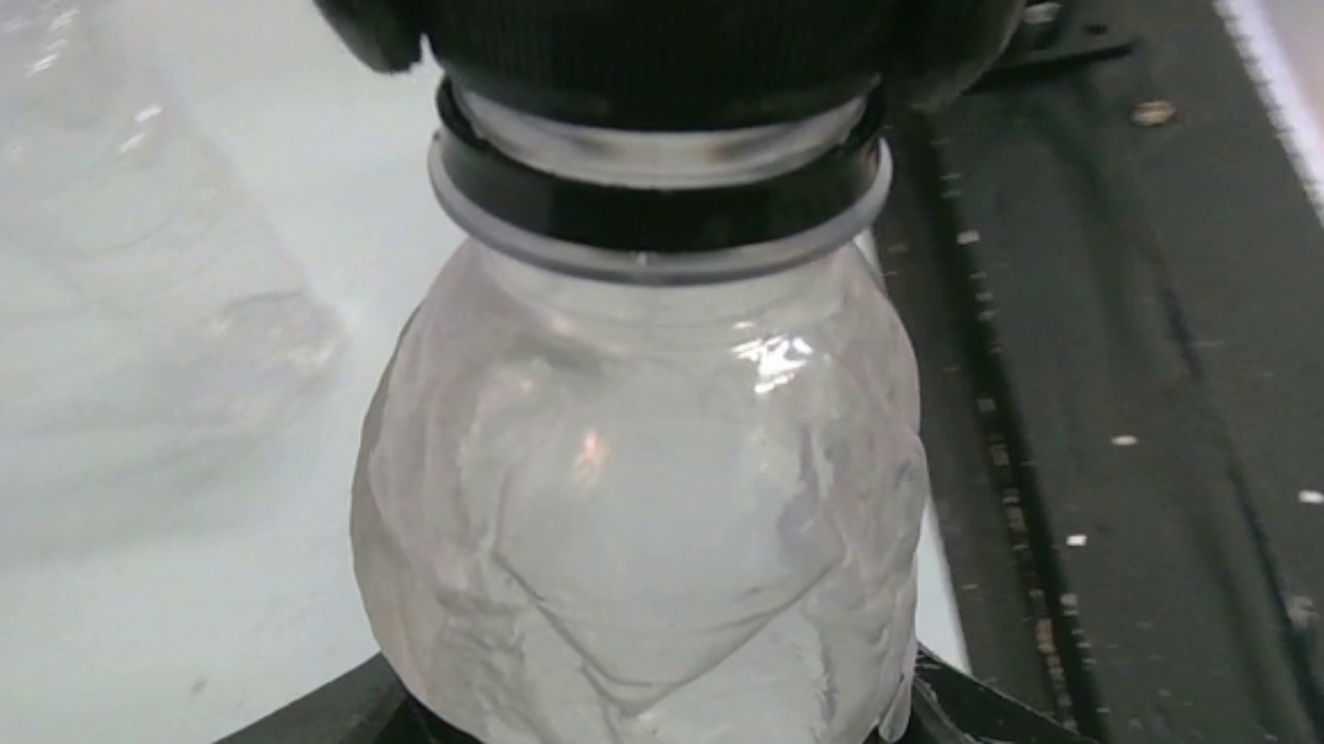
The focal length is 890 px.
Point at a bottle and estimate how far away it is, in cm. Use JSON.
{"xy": [642, 475], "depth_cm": 7.2}
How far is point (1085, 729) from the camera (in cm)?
25.8
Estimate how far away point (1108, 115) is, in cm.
32.7
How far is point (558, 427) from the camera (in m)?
0.07
